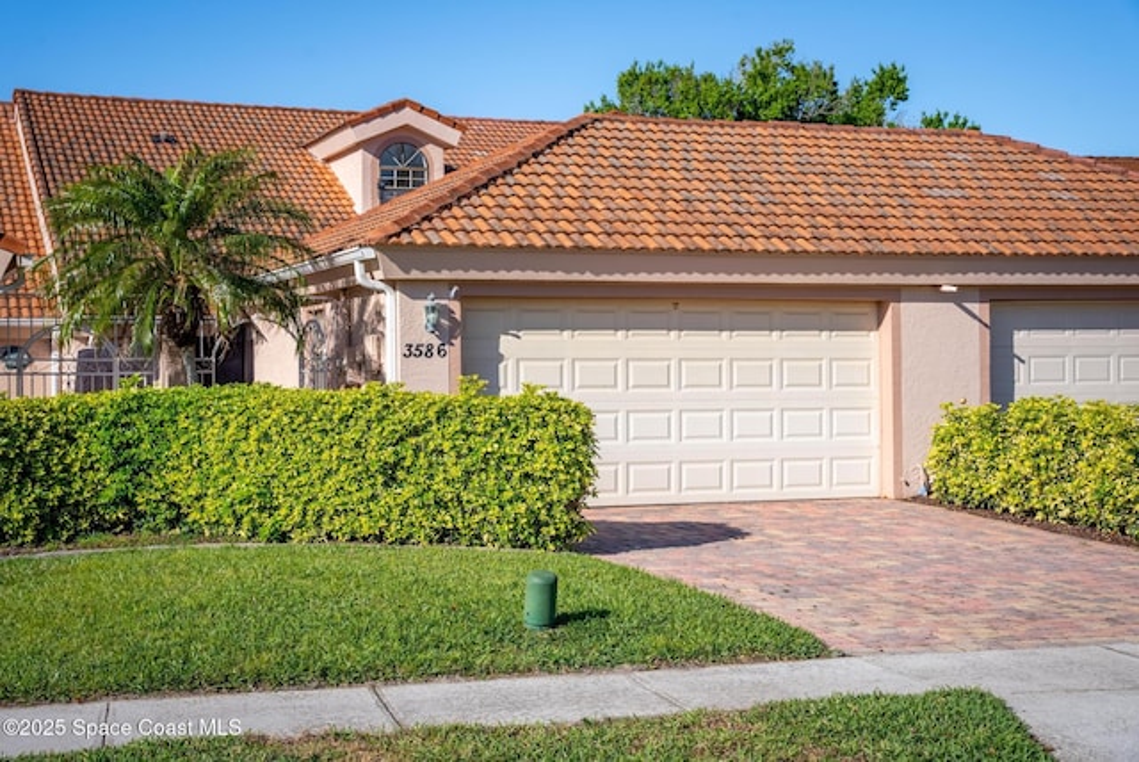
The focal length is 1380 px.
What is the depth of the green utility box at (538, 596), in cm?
862.5
